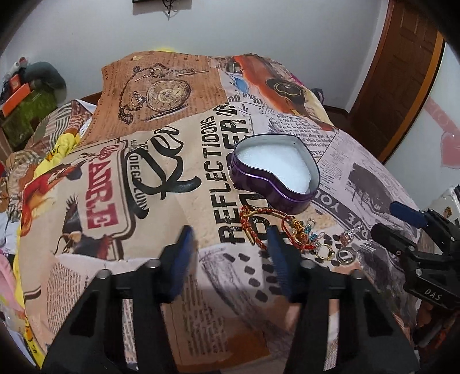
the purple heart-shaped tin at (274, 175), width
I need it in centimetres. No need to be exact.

about 10 centimetres

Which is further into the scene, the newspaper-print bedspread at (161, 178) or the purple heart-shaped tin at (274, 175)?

the newspaper-print bedspread

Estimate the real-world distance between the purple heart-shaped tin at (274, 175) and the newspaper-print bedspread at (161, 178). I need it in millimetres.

about 135 millimetres

